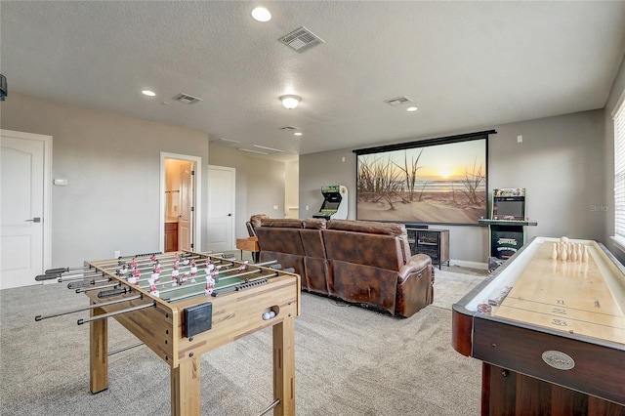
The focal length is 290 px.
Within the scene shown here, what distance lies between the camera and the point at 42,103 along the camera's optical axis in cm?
407

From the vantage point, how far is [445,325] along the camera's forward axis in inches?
108

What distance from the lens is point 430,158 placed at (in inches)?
233

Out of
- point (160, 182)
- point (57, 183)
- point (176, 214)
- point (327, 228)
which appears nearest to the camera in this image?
point (327, 228)

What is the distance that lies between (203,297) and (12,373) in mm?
1925

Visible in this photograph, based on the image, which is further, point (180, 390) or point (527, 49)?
point (527, 49)

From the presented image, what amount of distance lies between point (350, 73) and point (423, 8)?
1.13m

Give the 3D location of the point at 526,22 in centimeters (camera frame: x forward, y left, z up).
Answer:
(230, -169, 146)

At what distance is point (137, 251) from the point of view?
500cm

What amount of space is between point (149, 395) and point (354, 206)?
583 centimetres

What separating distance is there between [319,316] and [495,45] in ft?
9.88

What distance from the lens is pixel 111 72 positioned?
3.22 m

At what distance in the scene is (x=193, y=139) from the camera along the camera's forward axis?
572 centimetres

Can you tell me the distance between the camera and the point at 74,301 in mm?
3375

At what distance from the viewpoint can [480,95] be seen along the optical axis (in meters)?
3.76

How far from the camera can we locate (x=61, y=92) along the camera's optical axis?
379cm

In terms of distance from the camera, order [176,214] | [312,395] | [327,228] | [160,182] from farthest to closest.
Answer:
[176,214] > [160,182] > [327,228] > [312,395]

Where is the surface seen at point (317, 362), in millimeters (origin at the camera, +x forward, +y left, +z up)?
(2094, -39, -1111)

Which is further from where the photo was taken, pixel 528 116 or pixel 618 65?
pixel 528 116

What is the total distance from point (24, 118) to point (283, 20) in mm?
4025

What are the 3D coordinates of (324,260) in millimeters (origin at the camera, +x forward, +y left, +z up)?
(3334, -140, -597)

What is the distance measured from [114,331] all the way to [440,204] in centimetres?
550

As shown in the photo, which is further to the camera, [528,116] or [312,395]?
[528,116]
